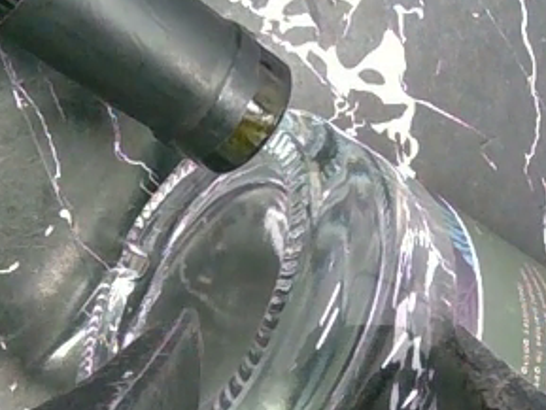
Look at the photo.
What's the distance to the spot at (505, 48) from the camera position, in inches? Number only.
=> 10.5
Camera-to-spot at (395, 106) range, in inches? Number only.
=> 9.8
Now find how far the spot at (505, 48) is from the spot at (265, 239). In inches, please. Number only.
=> 5.6
